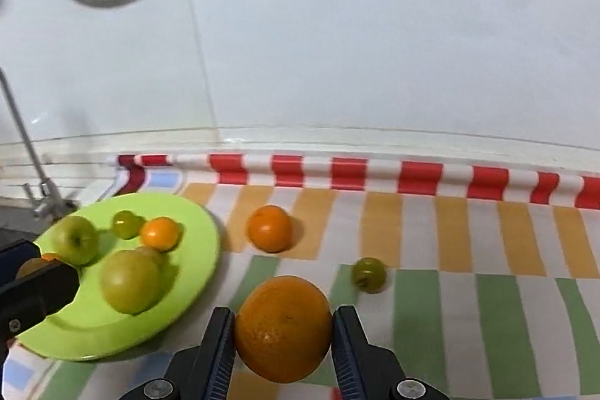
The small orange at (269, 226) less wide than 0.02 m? No.
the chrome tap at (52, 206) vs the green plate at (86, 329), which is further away The chrome tap.
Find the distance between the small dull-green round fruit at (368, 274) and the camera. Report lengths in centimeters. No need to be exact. 28 cm.
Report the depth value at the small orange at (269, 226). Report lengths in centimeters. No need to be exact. 32 cm.
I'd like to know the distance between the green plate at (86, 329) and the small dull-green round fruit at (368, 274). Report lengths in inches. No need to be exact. 9 in.
